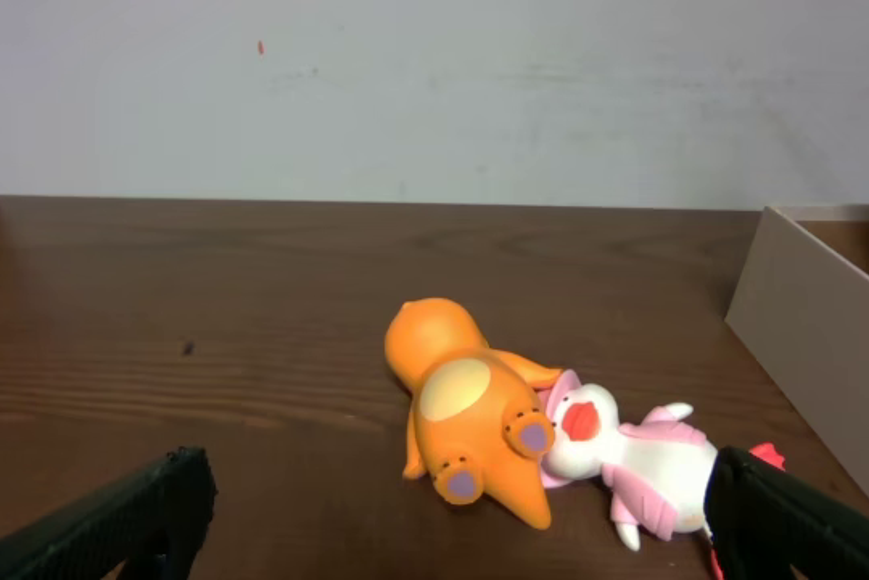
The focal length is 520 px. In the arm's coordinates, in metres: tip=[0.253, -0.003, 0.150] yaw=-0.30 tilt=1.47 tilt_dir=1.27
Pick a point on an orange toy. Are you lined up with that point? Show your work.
Orange toy: pixel (481, 432)
Where the gripper would land, going straight down: below the image
Gap right in the image ≈ 0.016 m
Gap up in the image ≈ 0.110 m
Image right, in the arm's axes = (cos(yaw), sin(yaw)) = (cos(-0.30), sin(-0.30)) = (0.955, -0.296)
Image up, in the arm's axes = (-sin(yaw), cos(yaw)) = (0.296, 0.955)
Move = gap right * image right + gap up * image up = 0.016 * (0.955, -0.296) + 0.110 * (0.296, 0.955) = (0.048, 0.100) m
Goal = tip + move = (0.253, -0.003) + (0.048, 0.100) = (0.301, 0.097) m
Distance to move = sqrt(0.048^2 + 0.100^2) = 0.111 m
Lined up (within 0.02 m)? 0.111 >= 0.02, so no
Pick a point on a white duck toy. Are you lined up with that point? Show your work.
White duck toy: pixel (652, 458)
Where the gripper would land, going straight down: below the image
Gap right in the image ≈ 0.102 m
Gap up in the image ≈ 0.112 m
Image right, in the arm's axes = (cos(yaw), sin(yaw)) = (cos(-0.30), sin(-0.30)) = (0.955, -0.296)
Image up, in the arm's axes = (-sin(yaw), cos(yaw)) = (0.296, 0.955)
Move = gap right * image right + gap up * image up = 0.102 * (0.955, -0.296) + 0.112 * (0.296, 0.955) = (0.131, 0.077) m
Goal = tip + move = (0.253, -0.003) + (0.131, 0.077) = (0.384, 0.074) m
Distance to move = sqrt(0.131^2 + 0.077^2) = 0.152 m
Lined up (within 0.02 m)? 0.152 >= 0.02, so no
